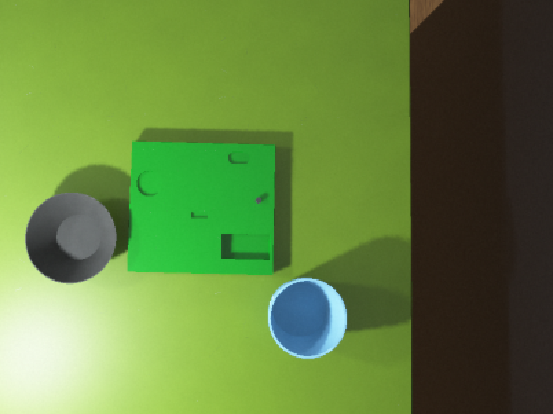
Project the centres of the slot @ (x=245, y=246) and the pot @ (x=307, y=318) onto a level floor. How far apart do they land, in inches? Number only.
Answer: 4.7
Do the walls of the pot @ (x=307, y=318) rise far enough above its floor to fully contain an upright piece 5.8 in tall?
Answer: No
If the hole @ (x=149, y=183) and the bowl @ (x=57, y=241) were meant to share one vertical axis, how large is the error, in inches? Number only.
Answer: 5.1
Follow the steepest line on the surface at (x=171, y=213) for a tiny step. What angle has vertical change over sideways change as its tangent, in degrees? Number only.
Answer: 0
